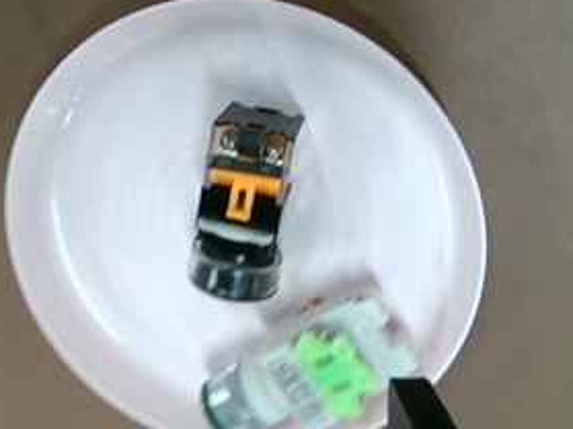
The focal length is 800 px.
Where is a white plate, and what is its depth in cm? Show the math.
Pixel: (107, 161)
Endpoints: (7, 225), (483, 225)
Size in the image = 483 − 7 = 476 px
True size ≈ 18.4 cm
Depth = focal length × true size / size in the image = 800 × 18.4 / 476 = 30.9 cm
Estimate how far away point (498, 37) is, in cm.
27.5
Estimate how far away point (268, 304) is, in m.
0.31
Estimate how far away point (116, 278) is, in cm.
32.8
